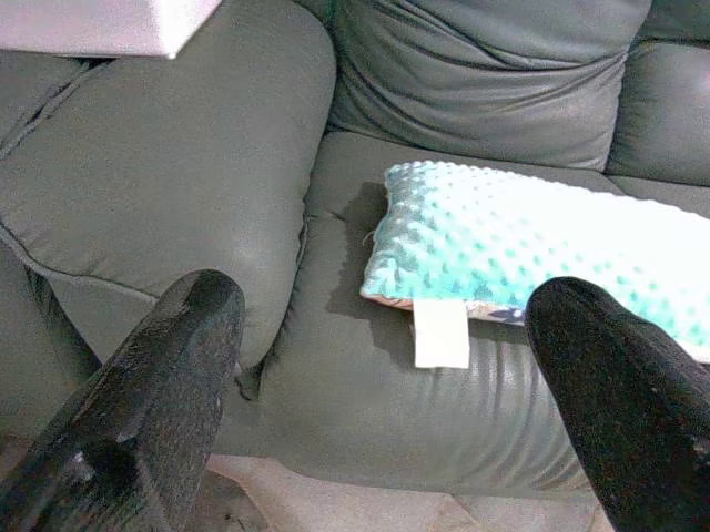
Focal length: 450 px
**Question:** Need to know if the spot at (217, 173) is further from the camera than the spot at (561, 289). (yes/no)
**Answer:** Yes

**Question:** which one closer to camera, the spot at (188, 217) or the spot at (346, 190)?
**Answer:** The spot at (188, 217)

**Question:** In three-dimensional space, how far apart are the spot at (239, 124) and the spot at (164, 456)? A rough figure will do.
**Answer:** Approximately 18 inches

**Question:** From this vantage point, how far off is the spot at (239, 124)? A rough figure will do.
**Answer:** Approximately 18 inches

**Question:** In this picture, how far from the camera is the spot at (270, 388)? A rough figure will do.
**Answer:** Approximately 18 inches

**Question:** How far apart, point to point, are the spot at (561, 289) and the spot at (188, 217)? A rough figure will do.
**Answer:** Approximately 13 inches

